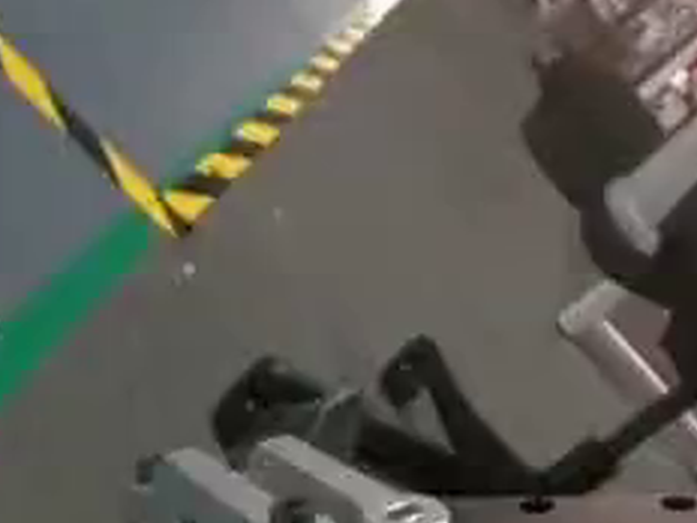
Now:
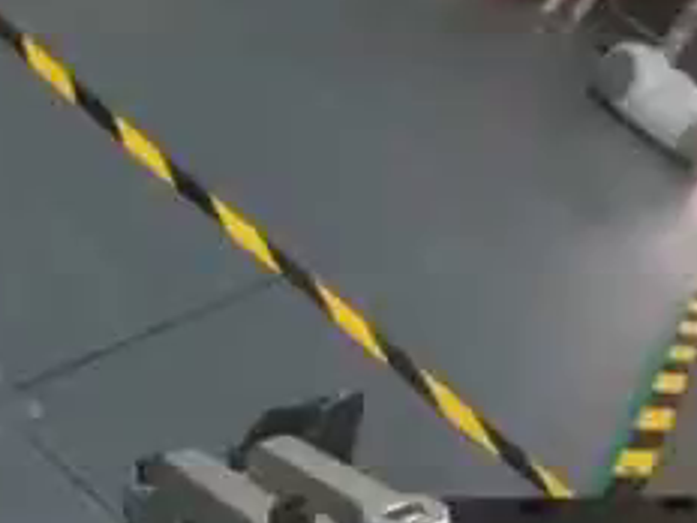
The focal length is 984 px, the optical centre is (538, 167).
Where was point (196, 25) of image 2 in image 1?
out of view
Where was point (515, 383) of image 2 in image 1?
[104, 66]
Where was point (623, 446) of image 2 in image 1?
[214, 150]
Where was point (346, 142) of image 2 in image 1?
out of view
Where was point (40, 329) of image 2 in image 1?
out of view
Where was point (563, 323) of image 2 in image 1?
[180, 24]
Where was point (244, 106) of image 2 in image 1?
out of view
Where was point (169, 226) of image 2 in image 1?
out of view
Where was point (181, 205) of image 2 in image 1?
out of view
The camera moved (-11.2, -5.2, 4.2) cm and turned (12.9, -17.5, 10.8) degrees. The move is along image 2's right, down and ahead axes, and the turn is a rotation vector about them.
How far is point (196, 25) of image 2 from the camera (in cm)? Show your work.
Same point in image 1: out of view, so can't triangulate
Depth ≈ 168.1 cm
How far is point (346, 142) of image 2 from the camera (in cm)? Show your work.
Same point in image 1: out of view, so can't triangulate
Depth ≈ 164.8 cm
